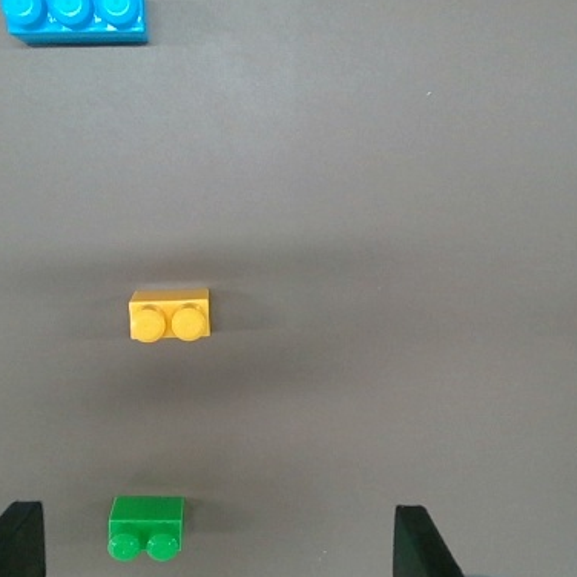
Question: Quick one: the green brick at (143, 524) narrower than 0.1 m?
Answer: yes

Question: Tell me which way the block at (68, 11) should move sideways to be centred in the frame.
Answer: right

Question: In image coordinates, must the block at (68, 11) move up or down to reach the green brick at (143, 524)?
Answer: down

